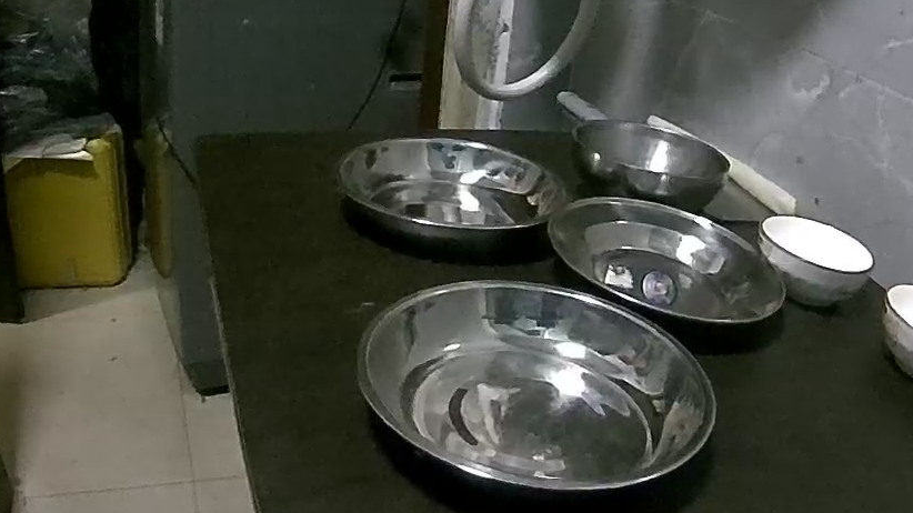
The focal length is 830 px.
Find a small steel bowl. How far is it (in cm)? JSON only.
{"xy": [450, 195], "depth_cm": 59.4}
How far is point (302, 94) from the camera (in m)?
1.306
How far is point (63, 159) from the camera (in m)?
1.676
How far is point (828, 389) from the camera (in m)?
0.441
